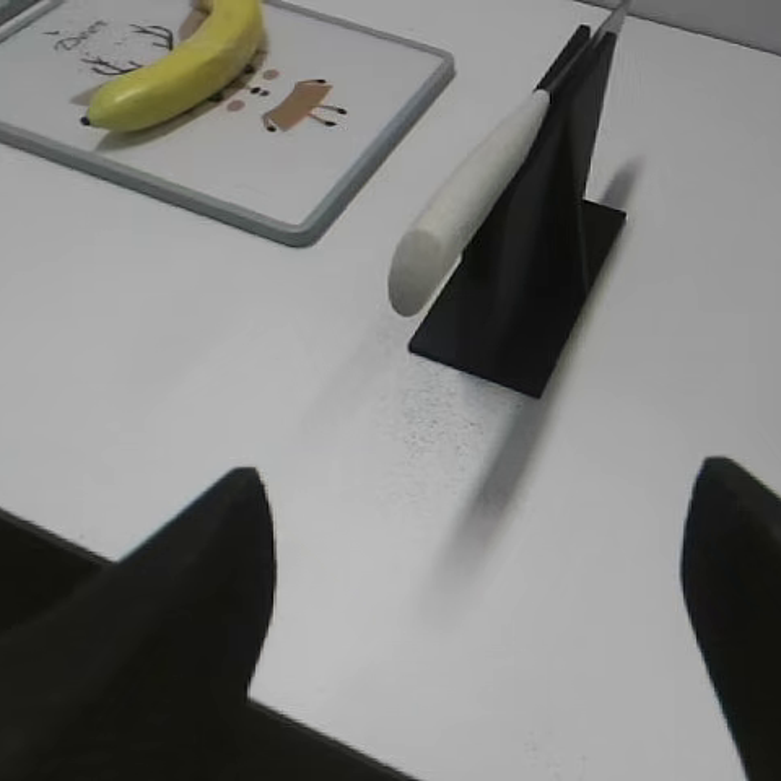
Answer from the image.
Counting only the direction the gripper points, the black stand located at 526,269 is ahead of the jaw tips by 29.3 centimeters.
The left/right displacement of the black stand located at 526,269 relative to the tool tip is 2.6 centimeters to the right.
